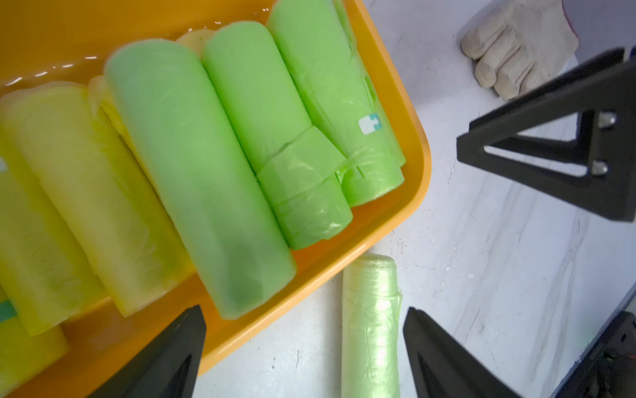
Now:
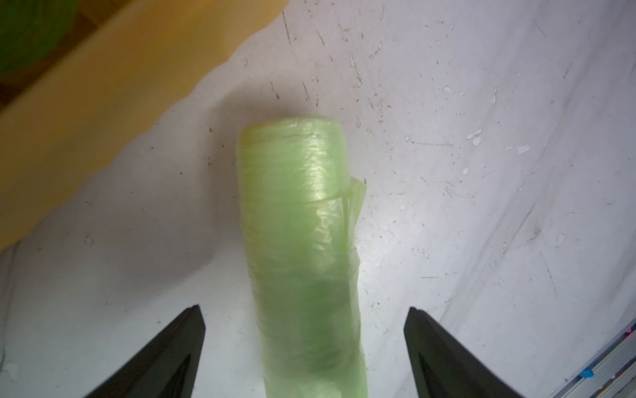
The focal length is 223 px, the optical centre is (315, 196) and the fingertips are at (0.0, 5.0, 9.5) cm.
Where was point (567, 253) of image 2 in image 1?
[501, 343]
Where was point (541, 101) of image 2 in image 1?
[477, 251]
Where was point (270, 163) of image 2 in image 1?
[363, 276]
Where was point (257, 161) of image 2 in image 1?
[358, 274]
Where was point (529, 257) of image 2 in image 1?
[480, 343]
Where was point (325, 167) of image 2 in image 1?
[387, 282]
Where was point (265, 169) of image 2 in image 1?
[361, 278]
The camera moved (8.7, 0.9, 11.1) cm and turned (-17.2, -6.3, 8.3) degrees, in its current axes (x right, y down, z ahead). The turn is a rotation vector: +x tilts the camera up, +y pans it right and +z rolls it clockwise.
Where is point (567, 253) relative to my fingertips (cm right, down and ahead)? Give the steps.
Match in image 1: (501, 343)
Lens distortion: small, but non-square pixels can throw off triangulation
Depth ≈ 16.2 cm
Right of the camera ≈ 18.5 cm
Down from the camera ≈ 3.9 cm
From the fingertips = (right, down, depth) - fingertips = (18.5, 3.9, 16.2) - (0.0, 5.0, 9.5) = (18.5, -1.1, 6.7) cm
Is that point where the fingertips would close? no
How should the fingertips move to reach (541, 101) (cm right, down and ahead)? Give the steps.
Match in image 1: (477, 251)
Lens distortion: small, but non-square pixels can throw off triangulation
Depth ≈ 14.1 cm
Right of the camera ≈ 14.4 cm
Down from the camera ≈ -5.6 cm
From the fingertips = (right, down, depth) - fingertips = (14.4, -5.6, 14.1) - (0.0, 5.0, 9.5) = (14.4, -10.6, 4.6) cm
Is that point where the fingertips would close? no
